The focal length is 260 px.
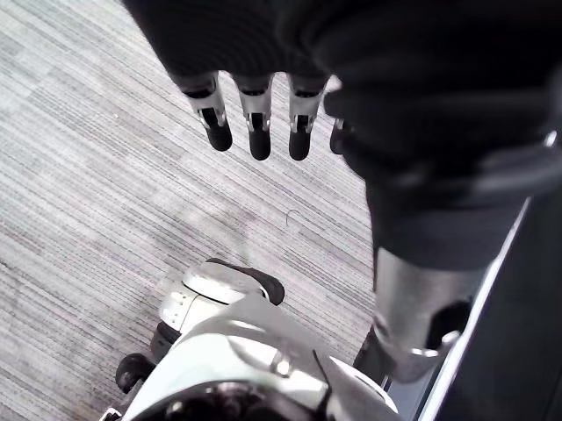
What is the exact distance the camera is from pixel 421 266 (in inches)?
3.09

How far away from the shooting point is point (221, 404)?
0.12 metres

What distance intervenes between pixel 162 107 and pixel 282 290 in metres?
0.48

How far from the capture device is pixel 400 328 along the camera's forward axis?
0.318ft

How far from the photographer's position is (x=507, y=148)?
0.06m

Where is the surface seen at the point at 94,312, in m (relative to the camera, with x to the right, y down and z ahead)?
(-0.377, 0.183, 0.516)

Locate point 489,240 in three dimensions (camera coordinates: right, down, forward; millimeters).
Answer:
(52, 6, 69)

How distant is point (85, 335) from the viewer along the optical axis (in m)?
0.51

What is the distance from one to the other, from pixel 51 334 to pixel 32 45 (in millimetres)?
607

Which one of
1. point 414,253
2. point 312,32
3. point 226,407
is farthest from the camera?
point 226,407

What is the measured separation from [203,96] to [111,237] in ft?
1.74

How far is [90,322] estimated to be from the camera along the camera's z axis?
512mm

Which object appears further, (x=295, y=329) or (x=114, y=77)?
(x=114, y=77)

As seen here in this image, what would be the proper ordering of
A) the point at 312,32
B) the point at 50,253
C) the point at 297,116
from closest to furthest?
the point at 312,32, the point at 297,116, the point at 50,253

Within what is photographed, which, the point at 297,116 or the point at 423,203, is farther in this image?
the point at 297,116

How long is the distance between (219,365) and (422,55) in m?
0.14

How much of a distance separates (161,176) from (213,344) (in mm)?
514

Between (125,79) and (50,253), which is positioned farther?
(125,79)

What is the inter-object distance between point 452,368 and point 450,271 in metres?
0.53

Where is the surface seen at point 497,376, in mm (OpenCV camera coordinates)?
(388, 295, 493)

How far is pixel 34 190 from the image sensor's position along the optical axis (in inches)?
20.82

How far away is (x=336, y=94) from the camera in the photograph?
0.07 meters

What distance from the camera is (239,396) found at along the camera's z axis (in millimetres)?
118
